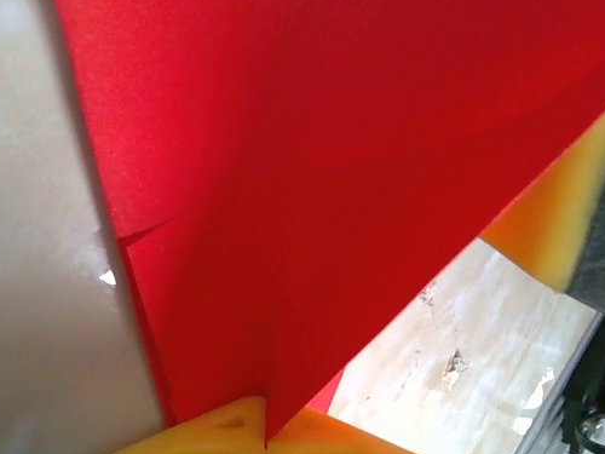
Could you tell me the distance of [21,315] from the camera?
5.7 centimetres

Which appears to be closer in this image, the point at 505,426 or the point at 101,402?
the point at 101,402

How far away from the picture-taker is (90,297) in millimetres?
63

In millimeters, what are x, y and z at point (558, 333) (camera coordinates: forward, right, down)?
(247, 129, 54)

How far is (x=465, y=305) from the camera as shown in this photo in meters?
0.16

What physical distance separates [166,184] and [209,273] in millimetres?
15

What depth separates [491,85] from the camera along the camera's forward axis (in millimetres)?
66

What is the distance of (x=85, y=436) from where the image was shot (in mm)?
67

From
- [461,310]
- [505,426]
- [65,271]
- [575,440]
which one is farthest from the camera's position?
[575,440]

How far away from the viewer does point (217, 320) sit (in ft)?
0.24

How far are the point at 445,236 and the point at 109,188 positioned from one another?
46 mm

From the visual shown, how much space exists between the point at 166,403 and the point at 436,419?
0.369 feet

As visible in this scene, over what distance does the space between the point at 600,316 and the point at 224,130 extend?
1.043 ft

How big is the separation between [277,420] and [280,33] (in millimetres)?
59

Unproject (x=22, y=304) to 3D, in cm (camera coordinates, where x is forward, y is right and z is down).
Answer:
(5.7, -3.5, 1.0)

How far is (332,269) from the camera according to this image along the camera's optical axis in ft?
0.24

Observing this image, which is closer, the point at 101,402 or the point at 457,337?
the point at 101,402

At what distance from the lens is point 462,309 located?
15.5cm

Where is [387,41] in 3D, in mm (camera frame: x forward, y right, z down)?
(67, 12, -25)

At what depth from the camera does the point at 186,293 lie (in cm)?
7.1

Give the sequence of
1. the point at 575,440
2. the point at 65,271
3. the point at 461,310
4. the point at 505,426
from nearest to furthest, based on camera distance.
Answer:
the point at 65,271 < the point at 461,310 < the point at 505,426 < the point at 575,440

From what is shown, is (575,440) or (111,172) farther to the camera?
(575,440)
